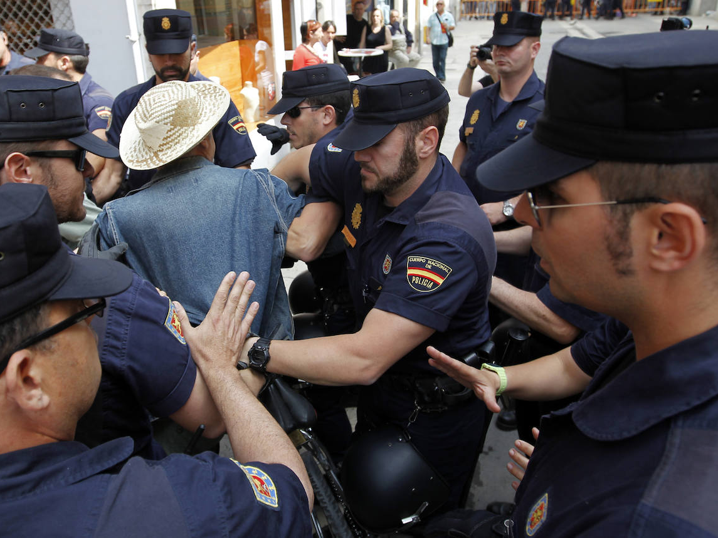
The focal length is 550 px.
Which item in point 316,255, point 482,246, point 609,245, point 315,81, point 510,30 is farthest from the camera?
point 510,30

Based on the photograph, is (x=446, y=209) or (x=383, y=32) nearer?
(x=446, y=209)

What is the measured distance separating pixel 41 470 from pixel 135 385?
0.55 metres

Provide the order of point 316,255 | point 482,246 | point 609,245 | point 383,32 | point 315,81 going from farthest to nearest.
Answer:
point 383,32
point 315,81
point 316,255
point 482,246
point 609,245

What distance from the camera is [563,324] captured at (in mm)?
2458

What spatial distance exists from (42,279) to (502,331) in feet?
7.61

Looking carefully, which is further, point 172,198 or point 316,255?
point 316,255

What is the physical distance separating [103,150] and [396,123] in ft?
3.88

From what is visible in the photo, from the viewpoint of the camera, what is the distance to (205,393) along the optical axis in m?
1.74

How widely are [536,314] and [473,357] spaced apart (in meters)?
0.51

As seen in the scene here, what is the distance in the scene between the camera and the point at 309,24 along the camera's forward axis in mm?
9852

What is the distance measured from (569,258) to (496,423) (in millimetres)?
2893

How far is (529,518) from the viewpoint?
114cm

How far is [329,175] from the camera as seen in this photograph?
8.92ft

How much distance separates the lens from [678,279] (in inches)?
38.9

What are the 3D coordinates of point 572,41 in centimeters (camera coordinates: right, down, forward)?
(42, -45, 110)

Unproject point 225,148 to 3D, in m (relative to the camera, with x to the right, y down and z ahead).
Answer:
(-0.86, -0.78, 3.51)

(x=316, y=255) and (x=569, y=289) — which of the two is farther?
(x=316, y=255)

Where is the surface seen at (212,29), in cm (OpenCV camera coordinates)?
(-198, -323, 735)

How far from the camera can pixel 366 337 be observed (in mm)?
2017

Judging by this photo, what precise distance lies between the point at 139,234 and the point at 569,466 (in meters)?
1.69

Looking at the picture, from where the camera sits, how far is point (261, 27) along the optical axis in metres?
8.82

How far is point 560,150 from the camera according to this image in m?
1.05
